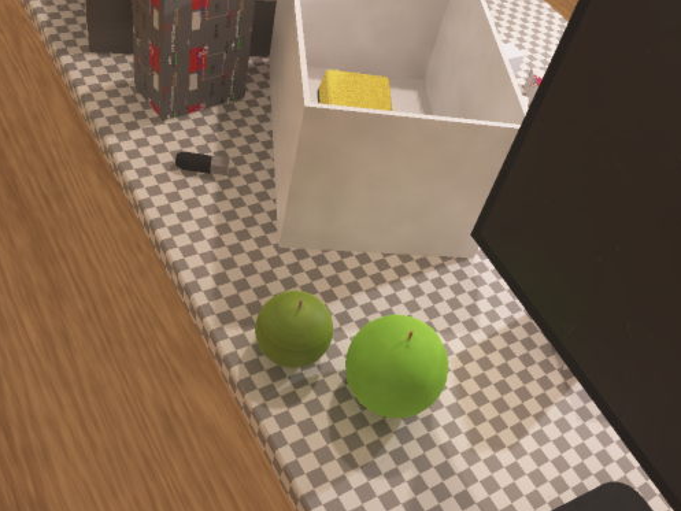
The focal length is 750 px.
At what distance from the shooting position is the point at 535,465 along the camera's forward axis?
0.614m

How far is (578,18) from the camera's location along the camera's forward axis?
43.7 centimetres

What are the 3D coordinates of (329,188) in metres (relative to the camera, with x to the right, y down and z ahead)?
(-0.009, -0.060, 0.667)

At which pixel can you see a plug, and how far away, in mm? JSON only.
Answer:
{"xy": [202, 163], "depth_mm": 756}

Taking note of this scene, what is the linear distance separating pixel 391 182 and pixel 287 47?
0.180m

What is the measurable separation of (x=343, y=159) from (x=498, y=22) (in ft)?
1.845

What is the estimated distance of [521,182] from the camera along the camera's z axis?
516mm

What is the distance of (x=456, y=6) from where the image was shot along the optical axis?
83.8cm

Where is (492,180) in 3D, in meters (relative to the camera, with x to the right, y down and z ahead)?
(0.139, -0.069, 0.677)

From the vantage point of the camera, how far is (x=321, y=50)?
903mm

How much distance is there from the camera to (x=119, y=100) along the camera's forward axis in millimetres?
817

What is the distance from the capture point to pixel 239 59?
813mm

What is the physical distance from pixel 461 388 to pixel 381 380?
0.114 m

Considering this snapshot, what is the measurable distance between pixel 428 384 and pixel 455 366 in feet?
0.327

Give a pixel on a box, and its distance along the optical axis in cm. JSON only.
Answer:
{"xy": [192, 21], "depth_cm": 74.0}

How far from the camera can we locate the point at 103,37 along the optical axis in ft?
2.790
